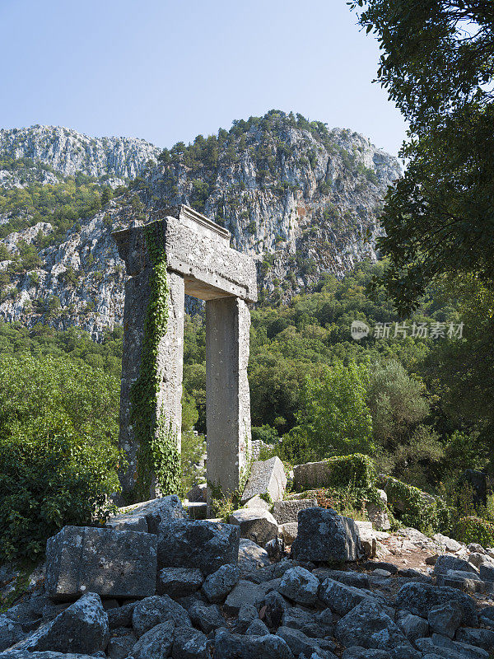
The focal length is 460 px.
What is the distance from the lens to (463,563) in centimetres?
617

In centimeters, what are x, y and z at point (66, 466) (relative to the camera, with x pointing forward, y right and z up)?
(579, -227, -172)

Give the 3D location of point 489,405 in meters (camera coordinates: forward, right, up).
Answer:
(12.10, 6.36, -2.00)

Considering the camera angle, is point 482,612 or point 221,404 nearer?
point 482,612

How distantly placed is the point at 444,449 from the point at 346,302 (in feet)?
112

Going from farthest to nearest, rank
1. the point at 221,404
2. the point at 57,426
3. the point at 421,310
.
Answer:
the point at 421,310 > the point at 221,404 > the point at 57,426

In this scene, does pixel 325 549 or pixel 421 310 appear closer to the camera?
pixel 325 549

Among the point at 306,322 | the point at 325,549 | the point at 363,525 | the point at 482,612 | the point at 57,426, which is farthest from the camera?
the point at 306,322

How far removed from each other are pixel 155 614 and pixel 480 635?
2606mm

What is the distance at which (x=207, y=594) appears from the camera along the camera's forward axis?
4285 millimetres

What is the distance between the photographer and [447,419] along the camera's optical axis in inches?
896

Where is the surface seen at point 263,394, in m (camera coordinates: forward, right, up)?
(35.75, 1.31, -5.01)

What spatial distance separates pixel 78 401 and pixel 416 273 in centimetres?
1107

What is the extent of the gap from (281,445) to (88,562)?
16379mm

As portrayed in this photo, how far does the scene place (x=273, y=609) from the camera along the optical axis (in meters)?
4.04

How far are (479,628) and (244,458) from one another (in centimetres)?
646

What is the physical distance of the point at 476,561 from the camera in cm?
686

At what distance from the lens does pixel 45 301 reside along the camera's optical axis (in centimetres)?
6725

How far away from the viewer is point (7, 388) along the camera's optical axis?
11.3 meters

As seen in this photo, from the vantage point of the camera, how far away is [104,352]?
4406 centimetres

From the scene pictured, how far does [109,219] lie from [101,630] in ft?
268

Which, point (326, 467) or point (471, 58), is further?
point (326, 467)

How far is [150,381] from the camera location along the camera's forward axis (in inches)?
322
